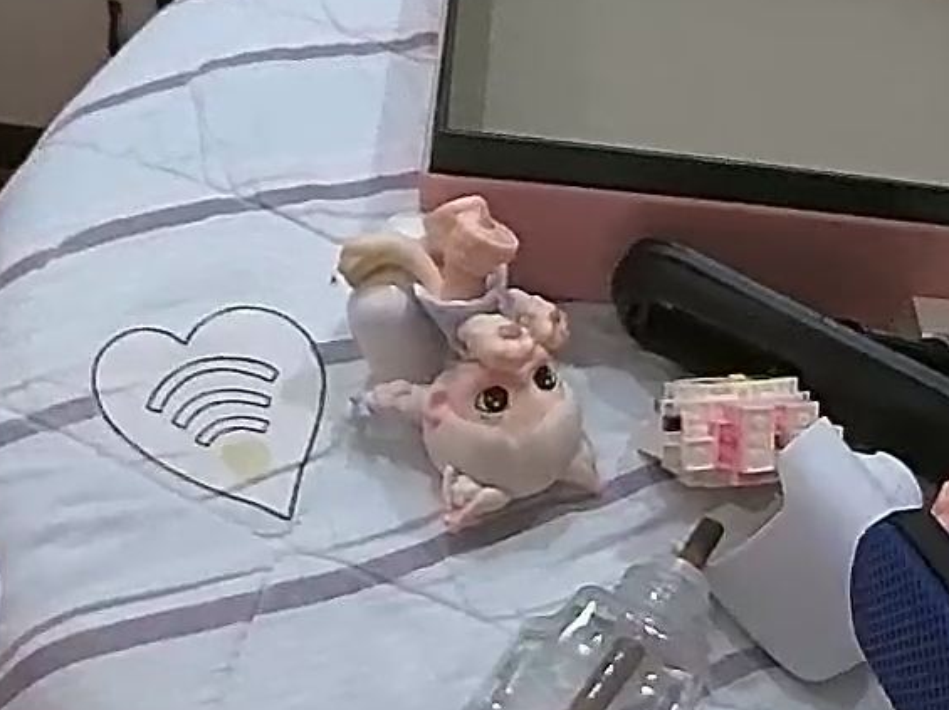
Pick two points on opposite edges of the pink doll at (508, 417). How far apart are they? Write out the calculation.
Real span: about 3.9 cm
Edges: (433, 466), (566, 381)
Apparent span = sqrt((566 - 433)^2 + (466 - 381)^2) = 158 px
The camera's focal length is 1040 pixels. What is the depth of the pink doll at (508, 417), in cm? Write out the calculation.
Depth = focal length * real span / apparent span = 1040 * 3.9 / 158 = 25.7 cm
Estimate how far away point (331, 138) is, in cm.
35.2
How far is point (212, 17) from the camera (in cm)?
39.7
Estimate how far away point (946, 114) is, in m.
0.38
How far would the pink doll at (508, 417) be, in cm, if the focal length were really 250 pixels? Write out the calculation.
Depth = focal length * real span / apparent span = 250 * 3.9 / 158 = 6.2 cm
